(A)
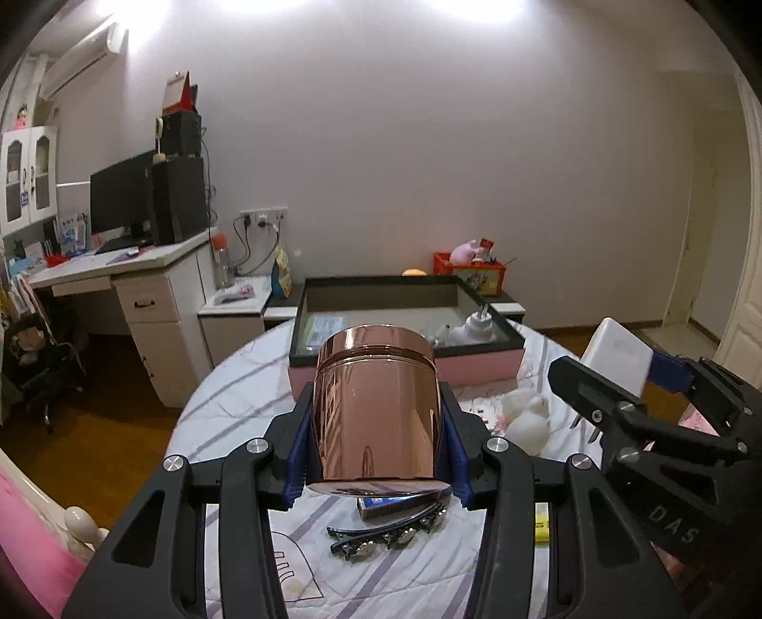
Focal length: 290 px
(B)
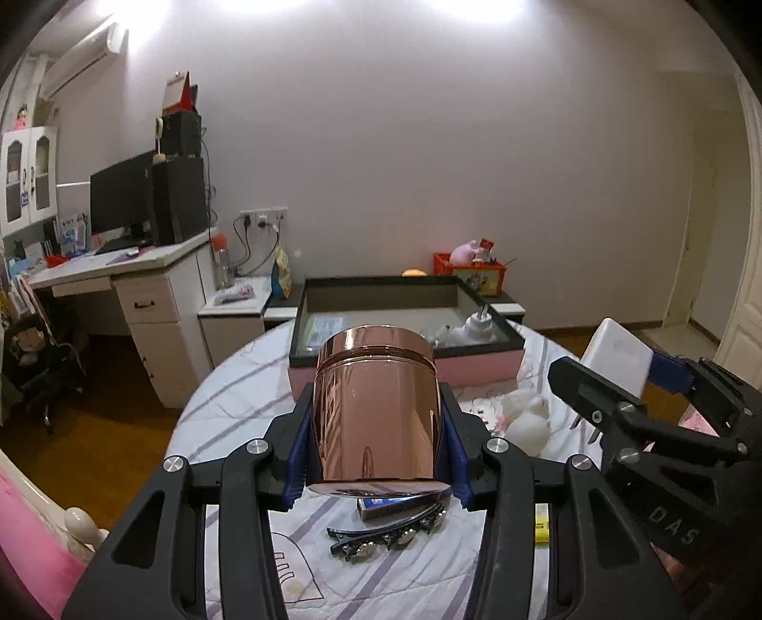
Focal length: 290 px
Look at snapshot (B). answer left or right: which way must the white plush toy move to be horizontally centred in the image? Left.
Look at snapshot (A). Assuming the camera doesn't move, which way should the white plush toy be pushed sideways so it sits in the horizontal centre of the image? Left.
